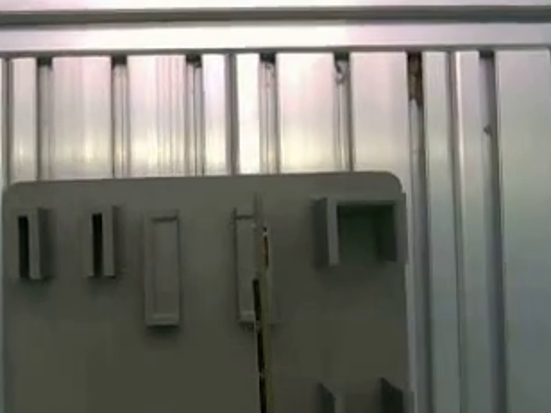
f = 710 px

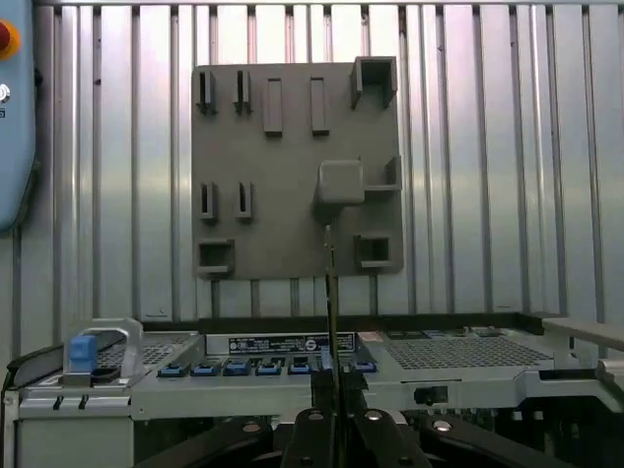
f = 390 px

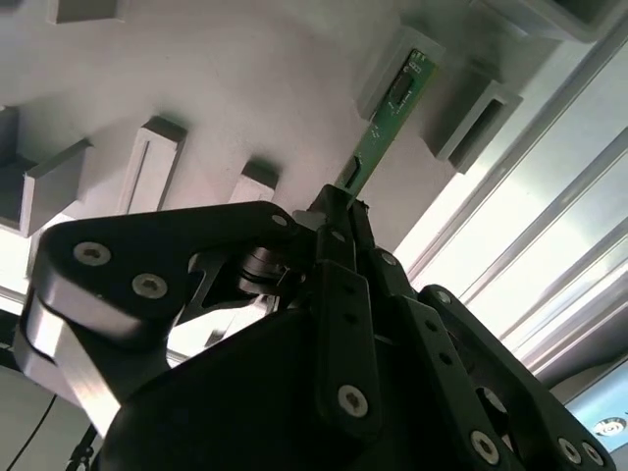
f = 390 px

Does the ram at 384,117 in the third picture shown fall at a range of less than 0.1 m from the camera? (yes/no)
No.
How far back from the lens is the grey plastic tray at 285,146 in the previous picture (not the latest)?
0.393 m.
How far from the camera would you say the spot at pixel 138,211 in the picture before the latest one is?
0.394 m.
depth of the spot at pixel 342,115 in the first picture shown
0.389 m.
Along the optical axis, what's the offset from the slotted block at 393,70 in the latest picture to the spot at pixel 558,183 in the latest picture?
0.049 m.
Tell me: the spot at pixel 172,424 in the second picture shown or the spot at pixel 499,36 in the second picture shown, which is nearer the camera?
The spot at pixel 172,424 in the second picture shown.
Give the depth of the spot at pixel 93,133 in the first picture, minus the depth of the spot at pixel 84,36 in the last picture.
0.213 m.
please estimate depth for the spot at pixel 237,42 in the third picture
0.157 m.
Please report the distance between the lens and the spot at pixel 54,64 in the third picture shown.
0.165 m.
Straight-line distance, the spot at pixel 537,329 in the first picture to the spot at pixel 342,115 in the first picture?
0.155 m.
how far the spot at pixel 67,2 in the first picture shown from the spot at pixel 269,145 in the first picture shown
0.132 m.
